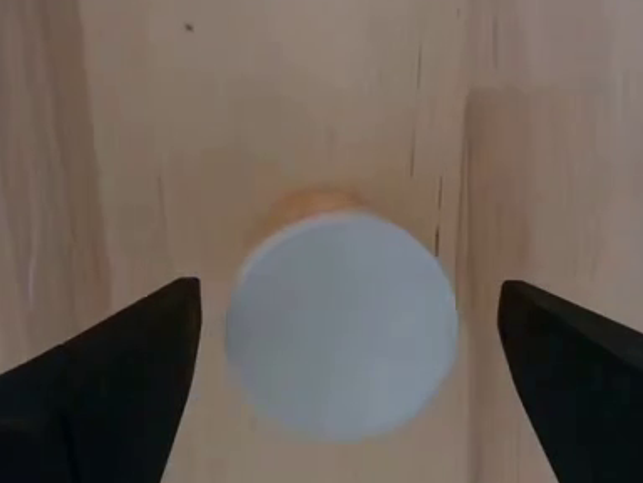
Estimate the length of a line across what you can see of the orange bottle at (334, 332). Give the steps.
Actual size ≈ 4.8 cm
Edge pixels: (277, 422), (401, 229)
Apparent size = sqrt((401 - 277)^2 + (422 - 229)^2) = 229 px
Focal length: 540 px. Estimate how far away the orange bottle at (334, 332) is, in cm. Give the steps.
Distance from the camera = focal length * actual size / apparent size = 540 * 4.8 / 229 = 11.3 cm
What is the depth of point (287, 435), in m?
0.176
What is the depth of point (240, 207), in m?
0.163
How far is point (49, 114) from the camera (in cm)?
15.5
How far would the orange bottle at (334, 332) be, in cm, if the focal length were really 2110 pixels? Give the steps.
Distance from the camera = focal length * actual size / apparent size = 2110 * 4.8 / 229 = 44.2 cm
